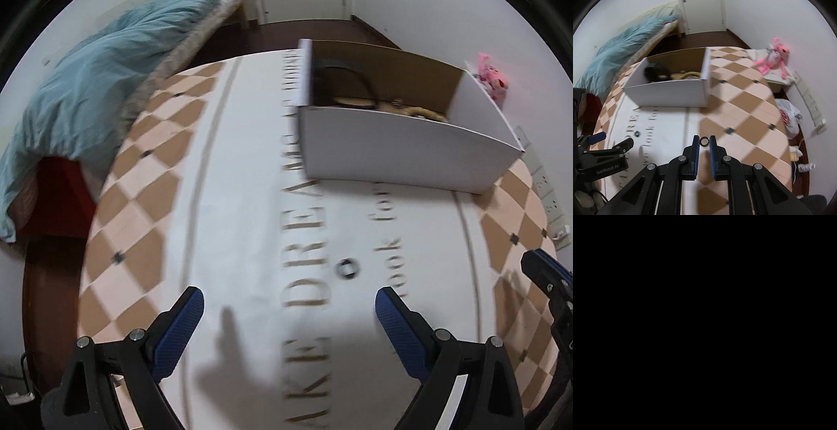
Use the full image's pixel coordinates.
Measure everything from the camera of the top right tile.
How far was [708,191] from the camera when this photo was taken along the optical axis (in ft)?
0.388

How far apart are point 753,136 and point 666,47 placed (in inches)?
78.31

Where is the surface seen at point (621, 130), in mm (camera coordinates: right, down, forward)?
(-205, 44, 187)

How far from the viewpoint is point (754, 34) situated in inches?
32.22

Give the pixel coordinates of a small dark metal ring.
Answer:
[704, 142]

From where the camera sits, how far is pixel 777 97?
66.2 centimetres

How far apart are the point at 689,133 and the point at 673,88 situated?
79 millimetres

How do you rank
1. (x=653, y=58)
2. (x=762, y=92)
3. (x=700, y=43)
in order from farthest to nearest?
(x=700, y=43)
(x=653, y=58)
(x=762, y=92)

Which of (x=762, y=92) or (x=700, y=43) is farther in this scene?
(x=700, y=43)

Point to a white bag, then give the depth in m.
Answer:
(787, 115), 0.421 m

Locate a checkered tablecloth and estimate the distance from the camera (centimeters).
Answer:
[737, 105], 19.0 centimeters

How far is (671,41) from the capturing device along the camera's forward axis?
165.0 centimetres

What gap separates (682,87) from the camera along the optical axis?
0.491 ft

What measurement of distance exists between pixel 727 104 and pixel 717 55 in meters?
0.202

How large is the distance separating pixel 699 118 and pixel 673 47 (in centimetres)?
177.1

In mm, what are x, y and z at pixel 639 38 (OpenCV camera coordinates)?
(-477, -542, 479)

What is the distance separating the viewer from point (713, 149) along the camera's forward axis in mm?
86

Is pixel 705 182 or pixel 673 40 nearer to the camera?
pixel 705 182

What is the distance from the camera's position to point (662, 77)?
24.4cm

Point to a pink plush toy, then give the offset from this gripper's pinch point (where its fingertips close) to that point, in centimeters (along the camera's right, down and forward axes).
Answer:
(774, 57), offset (51.2, -43.9, 40.8)

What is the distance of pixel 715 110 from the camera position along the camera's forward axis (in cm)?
19.0
